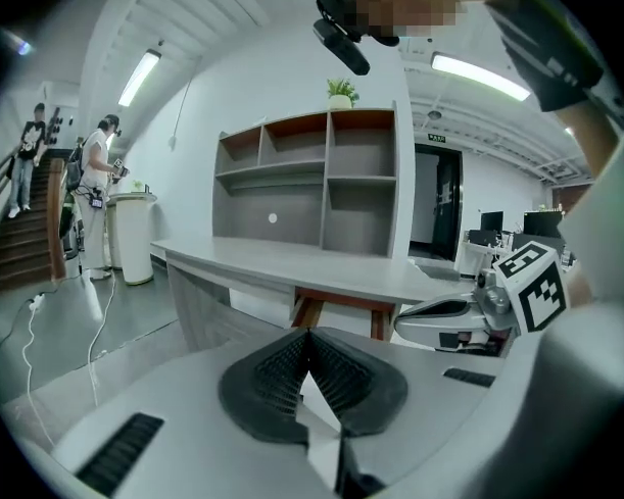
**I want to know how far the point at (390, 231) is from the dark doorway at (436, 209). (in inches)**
168.2 in.

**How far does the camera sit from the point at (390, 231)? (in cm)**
53.3 cm.

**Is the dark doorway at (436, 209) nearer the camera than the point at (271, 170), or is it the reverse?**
The point at (271, 170).

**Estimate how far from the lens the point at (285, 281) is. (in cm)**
28.0 cm.

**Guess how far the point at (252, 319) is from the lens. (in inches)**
29.5 in.

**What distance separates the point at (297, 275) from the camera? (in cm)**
30.0 cm.

